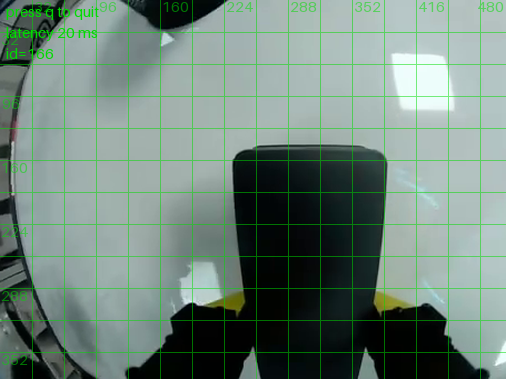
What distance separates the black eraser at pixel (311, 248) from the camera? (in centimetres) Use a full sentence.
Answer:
The camera is separated from the black eraser at pixel (311, 248) by 7.5 cm.
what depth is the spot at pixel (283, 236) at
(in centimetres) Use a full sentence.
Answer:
The spot at pixel (283, 236) appears at a camera distance of 7.7 cm.
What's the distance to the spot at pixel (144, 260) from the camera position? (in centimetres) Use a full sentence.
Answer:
The z-distance from the camera to the spot at pixel (144, 260) is 14.1 cm.
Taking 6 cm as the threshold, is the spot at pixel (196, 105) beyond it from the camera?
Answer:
yes
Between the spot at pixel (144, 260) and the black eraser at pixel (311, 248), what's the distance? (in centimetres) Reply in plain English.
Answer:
Straight-line distance, the spot at pixel (144, 260) to the black eraser at pixel (311, 248): 11.8 cm.
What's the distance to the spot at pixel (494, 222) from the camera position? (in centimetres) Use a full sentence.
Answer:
The estimated depth of the spot at pixel (494, 222) from the camera is 7.2 cm.
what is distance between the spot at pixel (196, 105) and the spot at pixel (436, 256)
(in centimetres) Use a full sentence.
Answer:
In the real scene, the spot at pixel (196, 105) and the spot at pixel (436, 256) are separated by 14.7 cm, point to point.
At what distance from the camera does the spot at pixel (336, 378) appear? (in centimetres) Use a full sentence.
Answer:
The spot at pixel (336, 378) has a depth from the camera of 7.9 cm.
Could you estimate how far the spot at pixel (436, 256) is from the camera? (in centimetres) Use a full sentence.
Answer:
From the look of it, the spot at pixel (436, 256) is 8.6 cm from the camera.
